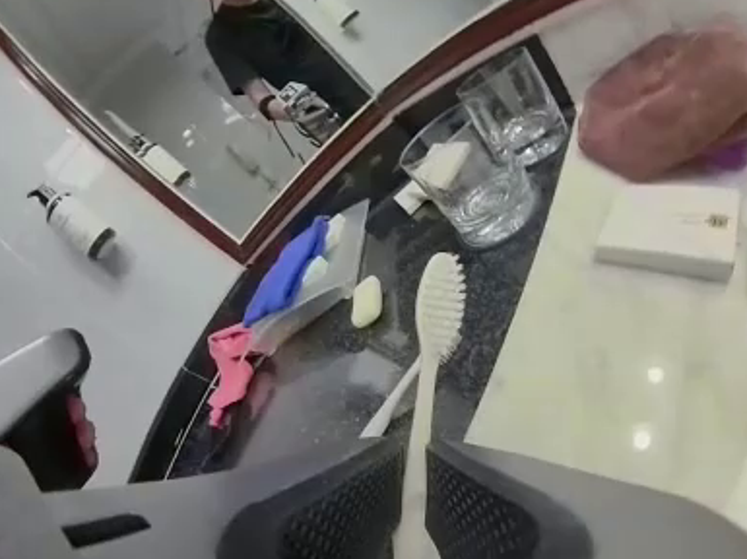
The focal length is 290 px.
**How wide is the cup at <474, 179> where the fingers would close on it?**
6.7 cm

**How far away from the viewer does the cup at <474, 179> sit?**
20.0 cm

**For my depth test, please say which of the blue cloth and the small box at <658, 228> is the farther object.**
the blue cloth

